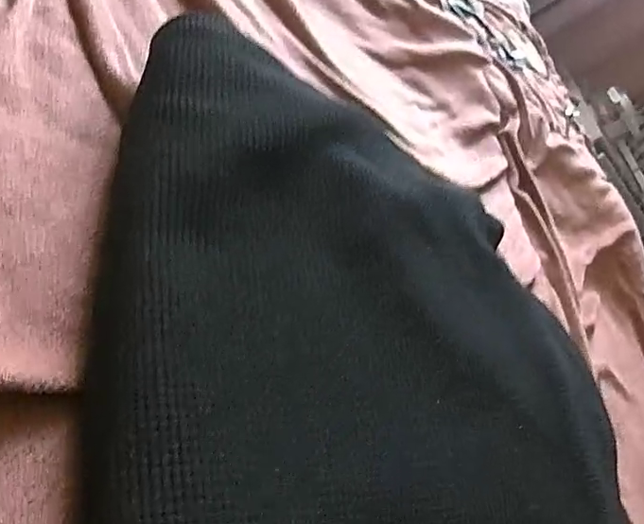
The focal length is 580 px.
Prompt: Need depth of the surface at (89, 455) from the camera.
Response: 4.8 inches

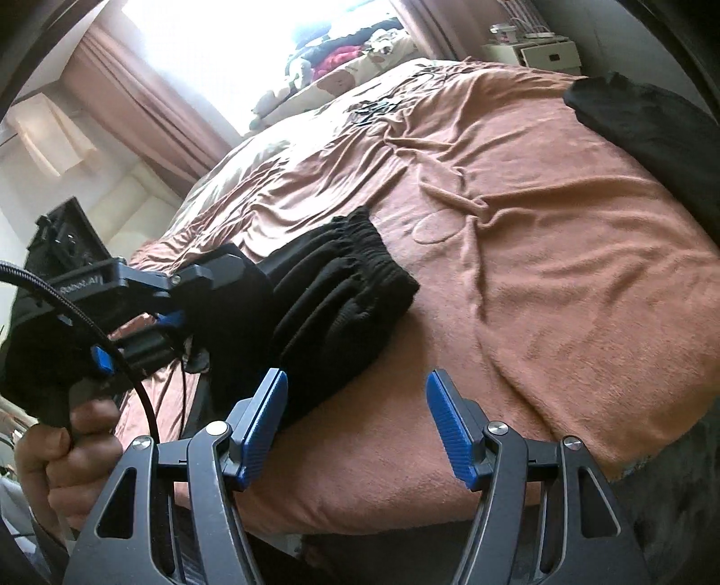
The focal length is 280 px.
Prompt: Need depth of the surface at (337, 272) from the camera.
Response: 9.0 inches

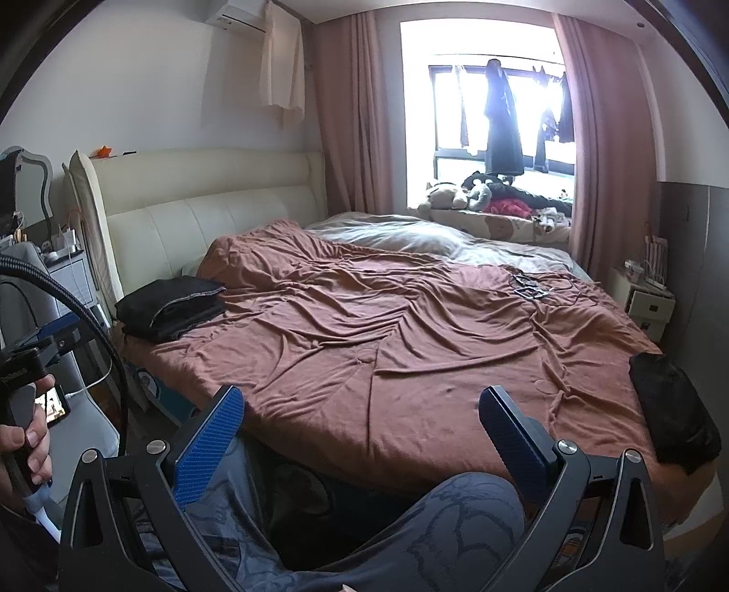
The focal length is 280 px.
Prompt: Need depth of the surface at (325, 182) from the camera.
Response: 80.4 inches

